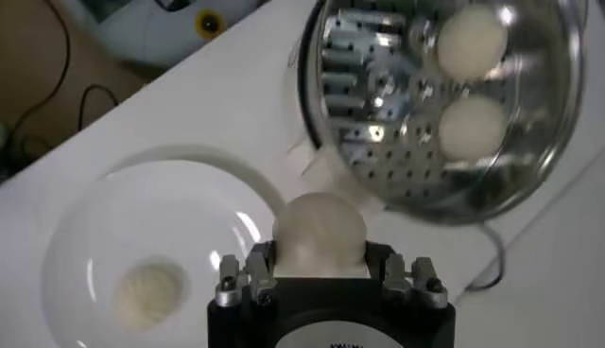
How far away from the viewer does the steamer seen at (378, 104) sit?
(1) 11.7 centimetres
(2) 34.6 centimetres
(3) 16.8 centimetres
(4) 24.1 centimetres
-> 2
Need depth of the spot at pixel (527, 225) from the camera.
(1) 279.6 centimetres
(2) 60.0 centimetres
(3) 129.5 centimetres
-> 2
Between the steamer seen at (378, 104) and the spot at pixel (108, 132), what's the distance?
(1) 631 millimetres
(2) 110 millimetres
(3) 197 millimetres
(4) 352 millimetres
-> 4
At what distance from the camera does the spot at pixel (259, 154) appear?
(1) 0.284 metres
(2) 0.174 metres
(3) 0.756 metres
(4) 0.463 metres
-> 4
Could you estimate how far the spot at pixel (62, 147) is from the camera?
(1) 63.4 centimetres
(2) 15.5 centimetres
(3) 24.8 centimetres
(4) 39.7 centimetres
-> 4
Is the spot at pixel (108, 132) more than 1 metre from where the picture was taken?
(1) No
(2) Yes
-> 1
